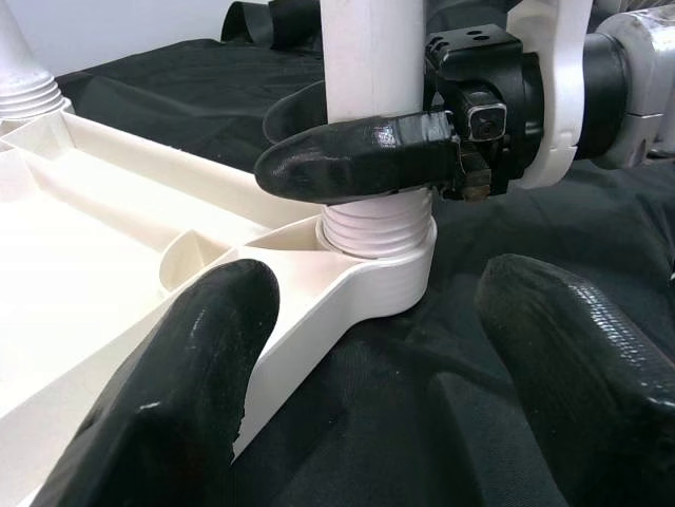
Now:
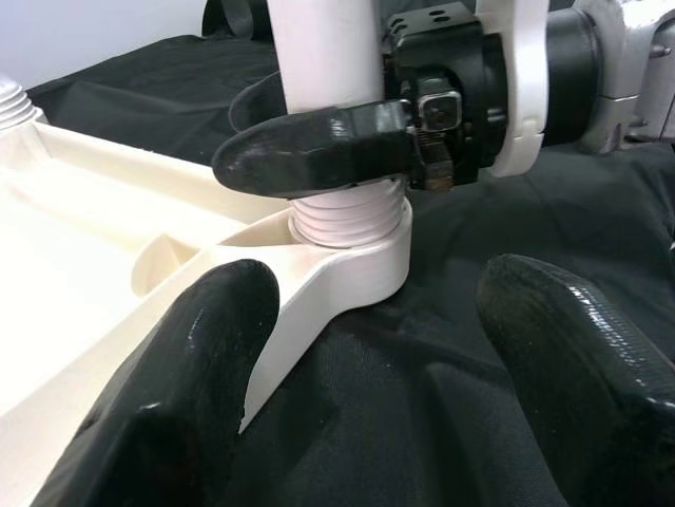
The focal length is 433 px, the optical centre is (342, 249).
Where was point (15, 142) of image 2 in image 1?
[42, 129]
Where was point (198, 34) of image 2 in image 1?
[218, 39]
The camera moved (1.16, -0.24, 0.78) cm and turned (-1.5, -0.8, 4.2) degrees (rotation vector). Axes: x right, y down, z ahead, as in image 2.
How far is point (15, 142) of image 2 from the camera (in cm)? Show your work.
Match in image 1: (42, 129)
Lens distortion: small
Corrected for the turn = (42, 129) rotated by (1.5, 0.8, -4.2) degrees = (40, 140)
Parallax in x = 40 - 15 = 25 px
Pixels from centre = 40 - 342 = -302 px
Depth = (focal length * move right - pixels from centre * move ahead) / parallax = (433 * 1.16 - (-302) * 0.78) / 25 = (502.28 - (-235.56)) / 25 = 737.84 / 25 = 29.5 cm
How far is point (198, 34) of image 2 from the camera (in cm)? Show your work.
Match in image 1: (218, 39)
Lens distortion: small
Corrected for the turn = (218, 39) rotated by (1.5, 0.8, -4.2) degrees = (207, 35)
Parallax in x = 207 - 198 = 9 px, too small to triangulate
Estimated depth: about 66.3 cm
